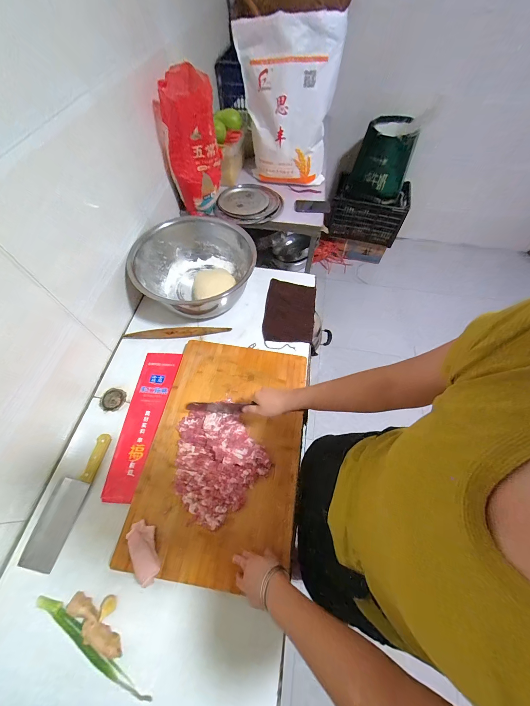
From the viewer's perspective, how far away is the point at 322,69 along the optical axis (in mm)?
933

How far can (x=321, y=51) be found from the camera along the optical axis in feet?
2.893

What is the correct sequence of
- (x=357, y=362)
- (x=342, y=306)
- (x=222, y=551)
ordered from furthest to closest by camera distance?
(x=342, y=306)
(x=357, y=362)
(x=222, y=551)

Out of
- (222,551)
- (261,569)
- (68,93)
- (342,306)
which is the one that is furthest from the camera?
(342,306)

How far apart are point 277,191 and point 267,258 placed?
339 mm

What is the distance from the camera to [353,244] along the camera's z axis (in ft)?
6.241

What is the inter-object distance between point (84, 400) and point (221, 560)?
0.551 metres

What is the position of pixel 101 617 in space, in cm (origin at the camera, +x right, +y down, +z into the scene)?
(-32.0, 51.7, 48.7)

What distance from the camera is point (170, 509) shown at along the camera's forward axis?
0.564 meters

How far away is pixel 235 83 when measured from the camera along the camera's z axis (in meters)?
1.346

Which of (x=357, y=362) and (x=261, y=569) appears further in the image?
(x=357, y=362)

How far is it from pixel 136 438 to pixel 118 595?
1.030 ft

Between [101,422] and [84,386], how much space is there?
121mm

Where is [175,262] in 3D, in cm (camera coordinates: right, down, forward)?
(-34.2, -34.0, 96.2)

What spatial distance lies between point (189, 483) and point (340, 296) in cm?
174.9

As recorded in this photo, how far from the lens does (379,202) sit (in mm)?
1669

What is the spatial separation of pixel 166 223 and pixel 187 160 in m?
0.277

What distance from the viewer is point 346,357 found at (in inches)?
62.46

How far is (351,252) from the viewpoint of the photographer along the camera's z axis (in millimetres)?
1944

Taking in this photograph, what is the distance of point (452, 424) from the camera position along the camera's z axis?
24.1 cm

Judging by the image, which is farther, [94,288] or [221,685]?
[94,288]

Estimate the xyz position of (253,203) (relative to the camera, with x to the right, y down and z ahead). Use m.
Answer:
(-0.053, -0.658, 1.131)

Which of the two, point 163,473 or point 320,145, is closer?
point 163,473
